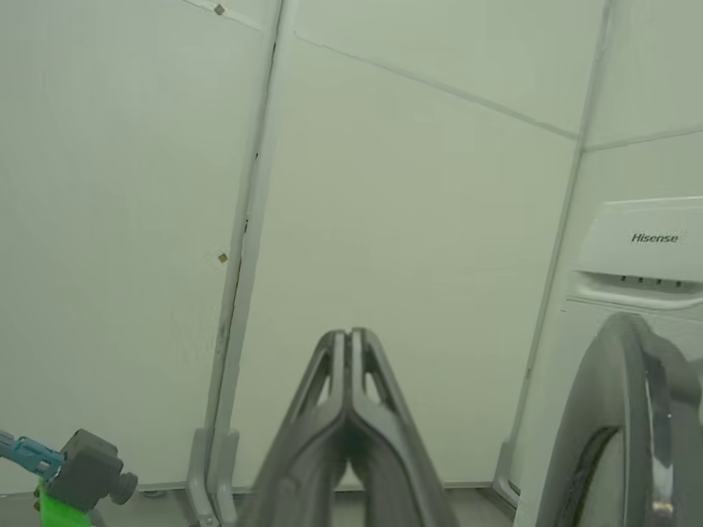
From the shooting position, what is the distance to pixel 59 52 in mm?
797

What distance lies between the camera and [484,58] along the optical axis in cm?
112.0

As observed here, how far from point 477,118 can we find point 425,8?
0.889ft

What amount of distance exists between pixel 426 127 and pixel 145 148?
59.9 cm

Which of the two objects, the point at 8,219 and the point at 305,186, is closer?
the point at 8,219

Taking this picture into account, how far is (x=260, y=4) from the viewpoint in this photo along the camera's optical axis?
0.92 meters

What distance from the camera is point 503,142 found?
45.43 inches

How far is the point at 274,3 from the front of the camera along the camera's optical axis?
931 millimetres

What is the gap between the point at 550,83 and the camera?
1193mm

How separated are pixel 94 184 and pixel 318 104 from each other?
1.502ft

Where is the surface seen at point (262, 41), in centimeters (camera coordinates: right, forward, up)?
(-17.6, 92.7, 43.5)

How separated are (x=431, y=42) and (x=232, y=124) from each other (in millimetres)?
493

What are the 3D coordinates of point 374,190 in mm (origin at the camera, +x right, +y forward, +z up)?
(50, 1041, 161)

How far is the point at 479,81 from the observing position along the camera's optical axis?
1118 millimetres

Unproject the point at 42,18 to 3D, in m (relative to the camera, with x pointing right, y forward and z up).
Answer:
(-0.521, 0.782, 0.413)

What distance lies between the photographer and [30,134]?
795 mm

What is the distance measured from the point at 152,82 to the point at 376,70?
0.45 m

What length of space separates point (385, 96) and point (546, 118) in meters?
0.45

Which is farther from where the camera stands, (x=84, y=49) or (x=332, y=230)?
(x=332, y=230)

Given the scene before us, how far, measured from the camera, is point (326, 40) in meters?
0.96
